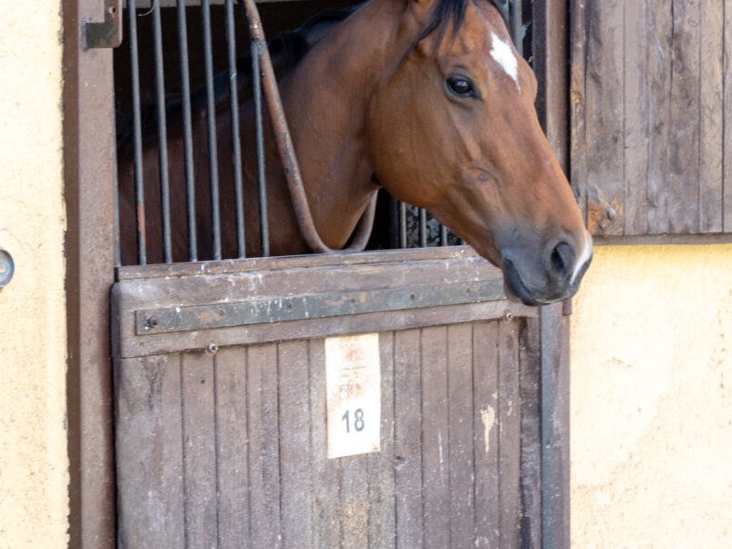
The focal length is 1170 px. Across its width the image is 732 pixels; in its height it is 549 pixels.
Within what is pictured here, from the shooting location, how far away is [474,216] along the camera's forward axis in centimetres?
251

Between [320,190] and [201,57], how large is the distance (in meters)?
2.50

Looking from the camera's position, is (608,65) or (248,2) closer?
(248,2)

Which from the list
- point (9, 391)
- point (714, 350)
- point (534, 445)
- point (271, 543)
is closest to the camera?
point (9, 391)

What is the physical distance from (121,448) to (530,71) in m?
1.19

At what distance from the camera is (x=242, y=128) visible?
288 centimetres

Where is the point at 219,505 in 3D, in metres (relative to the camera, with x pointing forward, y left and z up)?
(2.47, 0.30, -0.48)

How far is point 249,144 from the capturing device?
9.46 feet

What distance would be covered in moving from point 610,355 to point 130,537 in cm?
166

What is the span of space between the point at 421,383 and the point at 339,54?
81 cm

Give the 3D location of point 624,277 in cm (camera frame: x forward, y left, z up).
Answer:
(345, -77, -1)

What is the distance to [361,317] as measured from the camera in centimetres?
268

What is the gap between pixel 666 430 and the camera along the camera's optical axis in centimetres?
360

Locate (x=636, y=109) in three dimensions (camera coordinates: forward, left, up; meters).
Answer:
(3.24, -0.76, 0.46)

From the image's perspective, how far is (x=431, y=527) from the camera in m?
2.89

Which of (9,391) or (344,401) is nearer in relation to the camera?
(9,391)

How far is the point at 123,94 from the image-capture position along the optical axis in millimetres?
5167

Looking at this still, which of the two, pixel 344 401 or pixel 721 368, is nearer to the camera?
pixel 344 401

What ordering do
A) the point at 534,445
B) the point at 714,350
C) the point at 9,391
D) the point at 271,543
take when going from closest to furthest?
1. the point at 9,391
2. the point at 271,543
3. the point at 534,445
4. the point at 714,350

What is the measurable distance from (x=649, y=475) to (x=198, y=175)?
1678mm

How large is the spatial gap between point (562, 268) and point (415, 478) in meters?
0.75

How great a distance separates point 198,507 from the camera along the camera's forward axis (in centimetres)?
243

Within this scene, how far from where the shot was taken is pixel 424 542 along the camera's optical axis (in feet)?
9.46
